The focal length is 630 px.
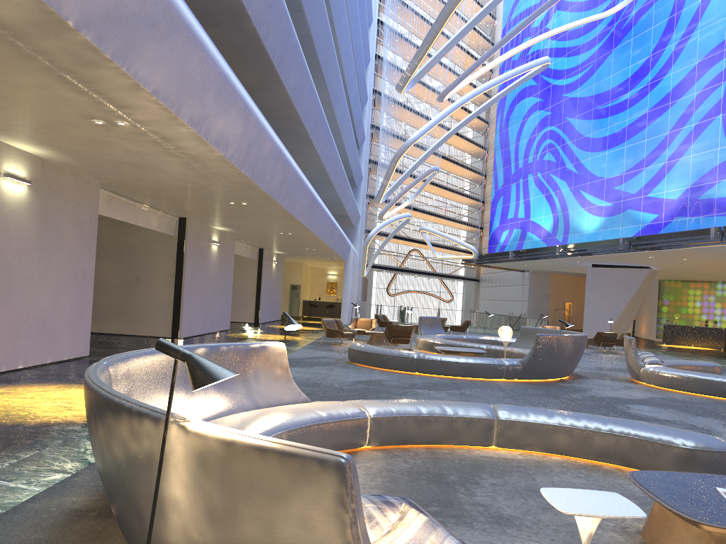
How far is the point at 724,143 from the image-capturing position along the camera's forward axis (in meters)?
23.9

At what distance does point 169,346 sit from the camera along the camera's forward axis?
7.57 ft

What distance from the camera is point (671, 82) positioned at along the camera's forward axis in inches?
1059

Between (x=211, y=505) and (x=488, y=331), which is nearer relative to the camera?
(x=211, y=505)

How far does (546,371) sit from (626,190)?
776 inches

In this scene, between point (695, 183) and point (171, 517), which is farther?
point (695, 183)

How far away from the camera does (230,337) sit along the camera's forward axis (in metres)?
19.4

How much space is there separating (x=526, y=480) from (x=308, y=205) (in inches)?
501

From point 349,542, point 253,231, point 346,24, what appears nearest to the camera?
point 349,542

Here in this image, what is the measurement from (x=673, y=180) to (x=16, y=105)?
84.6ft

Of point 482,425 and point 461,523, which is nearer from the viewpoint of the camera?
point 461,523

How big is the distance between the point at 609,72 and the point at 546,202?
7750 millimetres

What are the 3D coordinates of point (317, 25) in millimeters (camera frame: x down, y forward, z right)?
(-7330, 17195, -1251)

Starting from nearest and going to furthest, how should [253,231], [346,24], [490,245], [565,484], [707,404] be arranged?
[565,484], [707,404], [253,231], [346,24], [490,245]

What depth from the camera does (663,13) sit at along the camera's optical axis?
2765cm

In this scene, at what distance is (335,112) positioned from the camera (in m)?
24.5

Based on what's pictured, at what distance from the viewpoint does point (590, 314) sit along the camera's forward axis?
34413 mm

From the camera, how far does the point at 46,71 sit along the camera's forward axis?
598 cm

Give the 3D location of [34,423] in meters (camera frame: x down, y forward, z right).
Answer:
(1.33, 6.40, -3.35)

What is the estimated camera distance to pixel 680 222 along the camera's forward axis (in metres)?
25.8

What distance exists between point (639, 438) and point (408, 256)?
4550cm

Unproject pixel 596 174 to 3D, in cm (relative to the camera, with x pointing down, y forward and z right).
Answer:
(-599, 3164, 1176)

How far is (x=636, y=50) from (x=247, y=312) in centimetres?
2174
